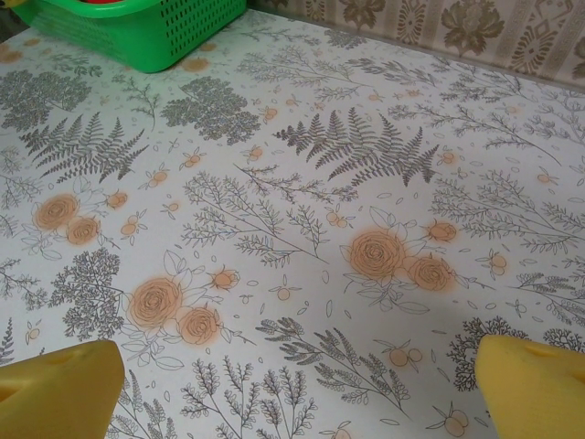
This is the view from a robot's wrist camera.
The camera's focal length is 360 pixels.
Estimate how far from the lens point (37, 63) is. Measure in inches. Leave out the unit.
18.9

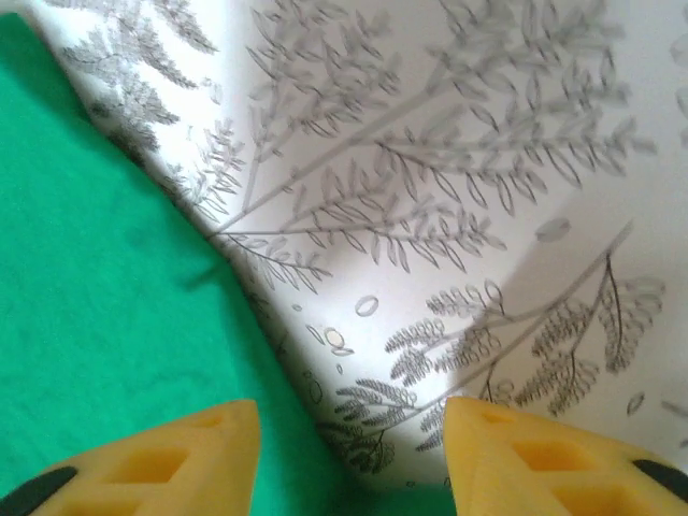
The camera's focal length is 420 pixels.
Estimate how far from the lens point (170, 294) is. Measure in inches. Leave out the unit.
5.5

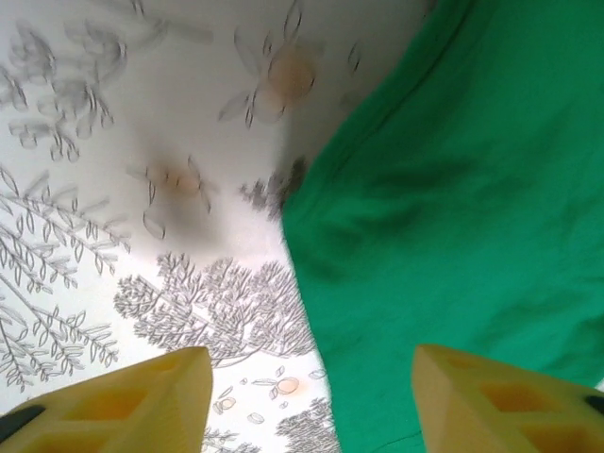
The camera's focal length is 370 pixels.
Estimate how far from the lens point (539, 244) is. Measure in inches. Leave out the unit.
5.4

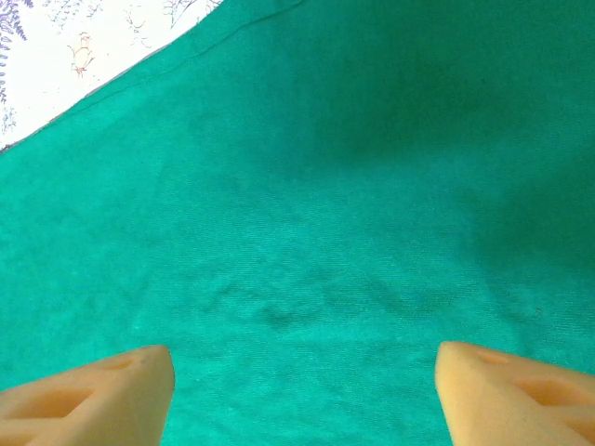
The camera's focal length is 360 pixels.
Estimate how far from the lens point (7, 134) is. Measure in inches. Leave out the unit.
9.1

